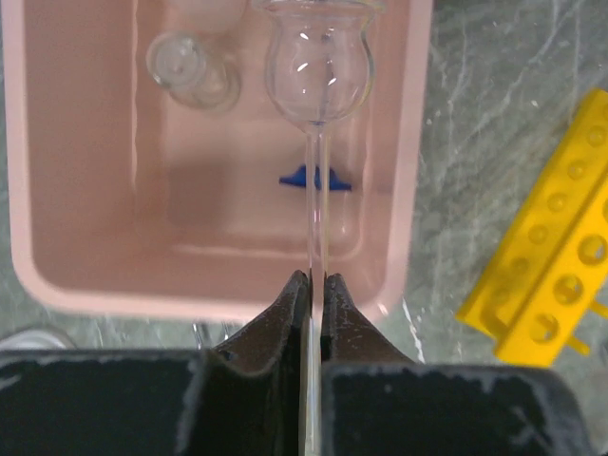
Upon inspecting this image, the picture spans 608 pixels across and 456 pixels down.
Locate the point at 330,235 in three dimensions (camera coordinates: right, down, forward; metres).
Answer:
(0.023, 0.006, 0.348)

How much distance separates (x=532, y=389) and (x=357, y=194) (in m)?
0.32

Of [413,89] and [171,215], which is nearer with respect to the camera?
[413,89]

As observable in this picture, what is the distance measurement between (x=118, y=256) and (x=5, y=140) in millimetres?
182

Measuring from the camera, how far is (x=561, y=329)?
0.889ft

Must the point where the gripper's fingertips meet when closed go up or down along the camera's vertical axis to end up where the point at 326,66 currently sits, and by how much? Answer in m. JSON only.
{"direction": "up", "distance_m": 0.079}

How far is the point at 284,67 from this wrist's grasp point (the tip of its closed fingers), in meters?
0.08

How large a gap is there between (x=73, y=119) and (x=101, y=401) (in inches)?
10.42

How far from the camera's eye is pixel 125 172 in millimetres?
315

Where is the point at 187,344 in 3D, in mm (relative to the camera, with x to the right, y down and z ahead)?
(-107, 108, 388)

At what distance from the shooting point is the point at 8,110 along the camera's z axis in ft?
0.73

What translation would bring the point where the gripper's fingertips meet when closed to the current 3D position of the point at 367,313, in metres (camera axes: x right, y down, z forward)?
(0.028, 0.028, 0.072)

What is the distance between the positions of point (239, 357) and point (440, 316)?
0.33 meters

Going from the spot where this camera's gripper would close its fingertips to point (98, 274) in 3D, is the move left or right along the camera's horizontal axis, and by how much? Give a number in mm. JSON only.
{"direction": "left", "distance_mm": 130}

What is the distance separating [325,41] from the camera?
0.15 metres

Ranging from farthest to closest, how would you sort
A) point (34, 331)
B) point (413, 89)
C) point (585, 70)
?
point (34, 331), point (585, 70), point (413, 89)

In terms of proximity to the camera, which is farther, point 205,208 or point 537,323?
point 205,208

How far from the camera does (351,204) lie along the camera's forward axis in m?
0.35

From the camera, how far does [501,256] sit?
0.35m

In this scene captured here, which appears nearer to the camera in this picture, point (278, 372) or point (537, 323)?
point (278, 372)

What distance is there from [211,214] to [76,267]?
13.1cm

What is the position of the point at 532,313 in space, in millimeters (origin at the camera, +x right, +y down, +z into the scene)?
(159, 59, 271)

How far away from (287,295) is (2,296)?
1.275ft

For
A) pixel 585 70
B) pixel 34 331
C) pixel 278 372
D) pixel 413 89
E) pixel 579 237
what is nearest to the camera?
pixel 278 372

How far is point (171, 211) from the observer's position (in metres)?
0.36

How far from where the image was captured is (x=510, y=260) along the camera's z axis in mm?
344

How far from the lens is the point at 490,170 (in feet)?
1.14
